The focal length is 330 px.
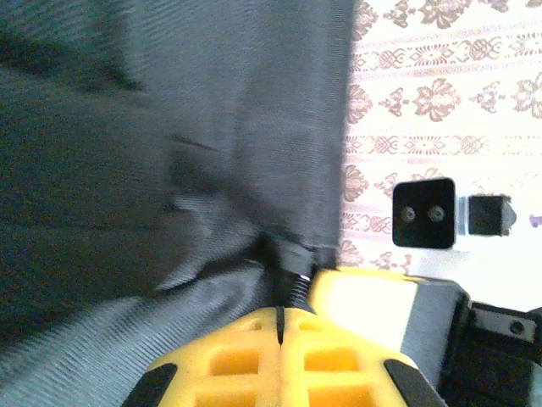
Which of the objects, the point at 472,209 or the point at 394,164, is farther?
the point at 394,164

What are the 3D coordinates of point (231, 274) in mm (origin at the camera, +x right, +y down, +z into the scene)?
(-15, 25, 120)

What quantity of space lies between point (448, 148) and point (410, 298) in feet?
1.54

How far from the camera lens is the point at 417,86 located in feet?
1.75

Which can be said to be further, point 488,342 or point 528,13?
point 528,13

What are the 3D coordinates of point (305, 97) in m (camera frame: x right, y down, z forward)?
(0.012, -0.041, 0.125)

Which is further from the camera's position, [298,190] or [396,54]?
[396,54]

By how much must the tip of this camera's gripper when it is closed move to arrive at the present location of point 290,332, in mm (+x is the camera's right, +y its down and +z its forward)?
(2, -5, -18)

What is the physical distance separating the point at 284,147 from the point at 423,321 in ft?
0.30

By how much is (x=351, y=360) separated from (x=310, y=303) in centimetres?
6.1

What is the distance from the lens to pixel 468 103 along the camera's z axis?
1.646ft

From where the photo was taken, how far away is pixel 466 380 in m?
0.15

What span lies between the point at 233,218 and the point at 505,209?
5.75 inches

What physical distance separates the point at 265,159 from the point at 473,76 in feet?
1.68

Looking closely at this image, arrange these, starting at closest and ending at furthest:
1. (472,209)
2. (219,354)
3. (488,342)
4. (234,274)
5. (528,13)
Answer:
(219,354) → (234,274) → (488,342) → (472,209) → (528,13)

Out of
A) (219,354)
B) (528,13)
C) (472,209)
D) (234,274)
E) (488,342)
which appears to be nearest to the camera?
(219,354)

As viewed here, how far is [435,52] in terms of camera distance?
514mm

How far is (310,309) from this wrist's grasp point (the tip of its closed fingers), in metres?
0.04

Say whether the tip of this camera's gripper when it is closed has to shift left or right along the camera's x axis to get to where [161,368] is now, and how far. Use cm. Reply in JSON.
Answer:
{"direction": "left", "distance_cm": 2.3}

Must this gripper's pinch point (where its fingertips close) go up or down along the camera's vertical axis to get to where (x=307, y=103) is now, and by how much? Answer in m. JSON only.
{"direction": "up", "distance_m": 0.073}

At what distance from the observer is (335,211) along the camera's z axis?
133mm

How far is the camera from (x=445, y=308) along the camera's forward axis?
0.14m

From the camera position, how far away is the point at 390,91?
1.812 ft

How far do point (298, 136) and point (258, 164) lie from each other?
1.9 cm

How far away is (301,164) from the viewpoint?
12.7cm

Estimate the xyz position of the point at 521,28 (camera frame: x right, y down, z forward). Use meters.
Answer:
(0.349, -0.247, 0.461)

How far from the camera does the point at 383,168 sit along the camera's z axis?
0.57 meters
